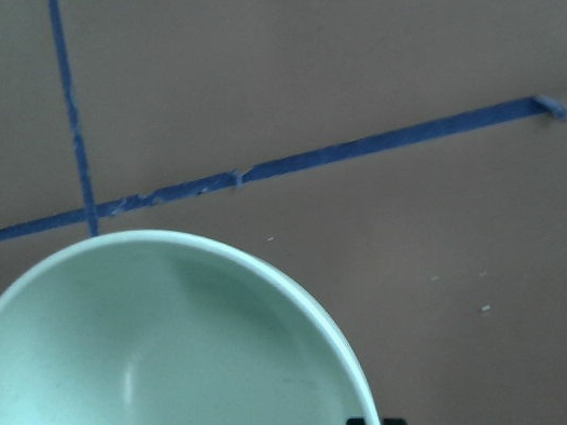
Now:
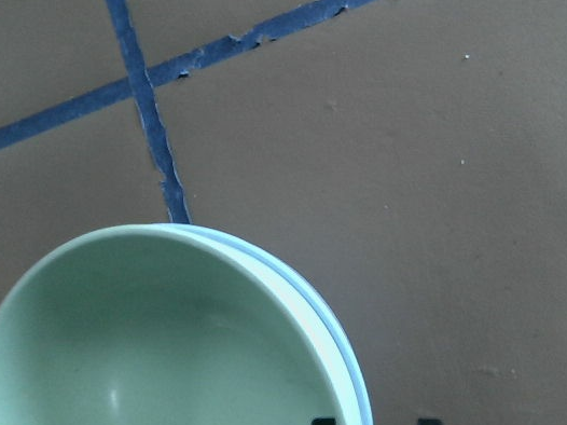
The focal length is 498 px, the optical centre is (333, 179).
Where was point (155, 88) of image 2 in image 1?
[99, 219]
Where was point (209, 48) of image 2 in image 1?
[128, 199]
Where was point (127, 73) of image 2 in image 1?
[84, 206]
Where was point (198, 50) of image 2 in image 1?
[123, 199]
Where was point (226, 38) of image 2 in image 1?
[138, 195]
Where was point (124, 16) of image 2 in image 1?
[85, 168]
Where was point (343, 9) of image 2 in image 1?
[202, 191]
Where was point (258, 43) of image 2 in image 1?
[154, 202]
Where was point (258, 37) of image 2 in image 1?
[154, 198]
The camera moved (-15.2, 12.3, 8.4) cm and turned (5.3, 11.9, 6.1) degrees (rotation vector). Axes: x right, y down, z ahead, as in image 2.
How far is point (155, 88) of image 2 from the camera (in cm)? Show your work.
Same point in image 1: (99, 219)
Lens distortion: small
With the camera's turn undone = (99, 219) rotated by (-5.3, -11.9, -6.1) degrees = (-39, 309)
Shift in y = 309 - 88 = 221 px
Pixels from centre = 309 - 179 = 130 px
Depth = (focal length · move down - pixels from centre · move ahead) / shift = (498 · 12.3 - 130 · 8.4) / 221 = (6125.4 - 1092) / 221 = 5033.4 / 221 = 22.8 cm
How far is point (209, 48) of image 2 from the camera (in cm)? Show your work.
Same point in image 1: (128, 199)
Lens distortion: small
With the camera's turn undone = (128, 199) rotated by (-5.3, -11.9, -6.1) degrees = (-3, 281)
Shift in y = 281 - 48 = 233 px
Pixels from centre = 281 - 179 = 102 px
Depth = (focal length · move down - pixels from centre · move ahead) / shift = (498 · 12.3 - 102 · 8.4) / 233 = (6125.4 - 856.8) / 233 = 5268.6 / 233 = 22.6 cm
